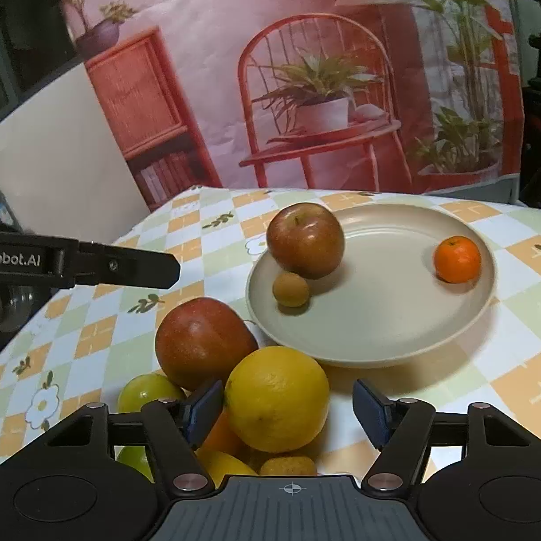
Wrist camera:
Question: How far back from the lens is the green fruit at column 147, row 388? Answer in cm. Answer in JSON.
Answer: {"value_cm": 18.7}

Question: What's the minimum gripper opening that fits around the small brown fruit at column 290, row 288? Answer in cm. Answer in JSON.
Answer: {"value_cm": 2.8}

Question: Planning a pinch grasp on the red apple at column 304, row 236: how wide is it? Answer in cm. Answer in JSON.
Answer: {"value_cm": 6.5}

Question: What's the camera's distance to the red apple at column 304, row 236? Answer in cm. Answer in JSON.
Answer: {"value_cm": 25.1}

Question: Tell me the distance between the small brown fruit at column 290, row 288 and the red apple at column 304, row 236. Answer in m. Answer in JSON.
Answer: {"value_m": 0.042}

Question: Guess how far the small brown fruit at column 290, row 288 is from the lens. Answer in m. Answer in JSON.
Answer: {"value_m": 0.252}

